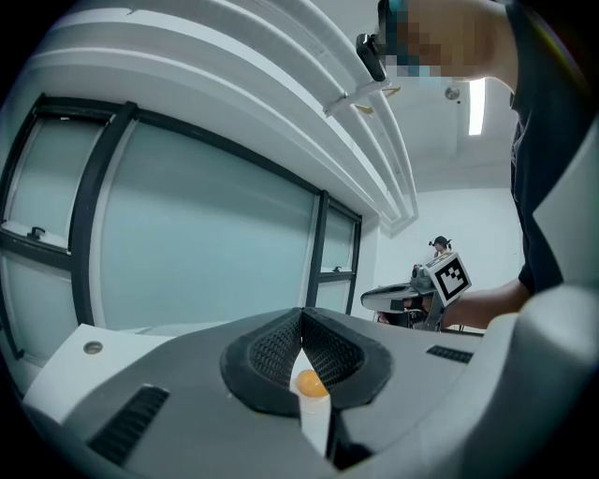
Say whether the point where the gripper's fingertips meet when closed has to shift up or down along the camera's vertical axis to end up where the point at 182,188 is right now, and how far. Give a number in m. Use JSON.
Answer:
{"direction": "up", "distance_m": 0.350}

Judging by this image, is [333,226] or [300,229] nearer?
[300,229]

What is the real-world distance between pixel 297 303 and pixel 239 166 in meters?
1.311

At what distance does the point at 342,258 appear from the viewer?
188.1cm

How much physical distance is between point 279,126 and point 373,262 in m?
1.915

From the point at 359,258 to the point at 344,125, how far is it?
67.74 inches

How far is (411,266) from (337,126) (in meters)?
2.629

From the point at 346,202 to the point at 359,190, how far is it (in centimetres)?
24.3

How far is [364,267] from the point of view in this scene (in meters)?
1.936

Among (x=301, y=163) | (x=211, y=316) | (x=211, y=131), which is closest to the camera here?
(x=211, y=131)

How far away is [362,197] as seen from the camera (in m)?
1.499

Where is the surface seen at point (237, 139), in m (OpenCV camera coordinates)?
(-0.429, -0.660, 0.784)

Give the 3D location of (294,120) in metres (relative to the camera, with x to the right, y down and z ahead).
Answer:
(-0.049, -0.813, 0.802)

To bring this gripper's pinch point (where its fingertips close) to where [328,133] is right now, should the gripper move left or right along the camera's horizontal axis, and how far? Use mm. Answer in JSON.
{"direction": "right", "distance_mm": 203}

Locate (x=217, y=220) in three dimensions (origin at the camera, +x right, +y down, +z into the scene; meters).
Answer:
(-0.540, -0.116, 0.827)

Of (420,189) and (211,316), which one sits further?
(420,189)

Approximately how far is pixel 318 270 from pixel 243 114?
1374mm

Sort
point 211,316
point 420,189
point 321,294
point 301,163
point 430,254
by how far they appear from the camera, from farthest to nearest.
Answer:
point 420,189, point 430,254, point 321,294, point 301,163, point 211,316

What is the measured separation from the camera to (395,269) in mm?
2434

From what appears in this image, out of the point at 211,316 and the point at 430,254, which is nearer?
the point at 211,316

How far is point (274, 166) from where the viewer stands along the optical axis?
3.454 ft

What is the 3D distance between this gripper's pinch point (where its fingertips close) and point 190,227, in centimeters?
91.0

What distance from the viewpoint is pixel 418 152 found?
2.025 m

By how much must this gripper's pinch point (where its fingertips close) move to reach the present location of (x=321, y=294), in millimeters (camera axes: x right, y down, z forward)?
(229, 609, 1480)

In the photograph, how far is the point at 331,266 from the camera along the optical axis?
171.0 centimetres

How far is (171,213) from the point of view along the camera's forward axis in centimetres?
63.4

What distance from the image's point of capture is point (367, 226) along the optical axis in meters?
2.005
